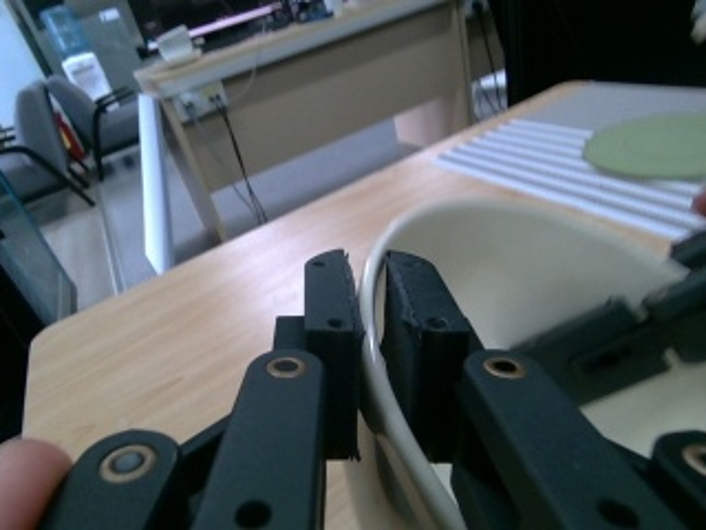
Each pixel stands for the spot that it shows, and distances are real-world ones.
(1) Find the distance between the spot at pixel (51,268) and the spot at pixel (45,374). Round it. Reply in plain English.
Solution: The spot at pixel (51,268) and the spot at pixel (45,374) are 5 feet apart.
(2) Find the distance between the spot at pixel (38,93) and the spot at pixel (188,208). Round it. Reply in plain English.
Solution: The spot at pixel (38,93) and the spot at pixel (188,208) are 4 feet apart.
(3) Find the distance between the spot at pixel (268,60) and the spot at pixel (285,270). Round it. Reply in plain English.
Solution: The spot at pixel (268,60) and the spot at pixel (285,270) are 4 feet apart.
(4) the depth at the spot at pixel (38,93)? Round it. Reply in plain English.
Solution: The spot at pixel (38,93) is at a depth of 8 feet.
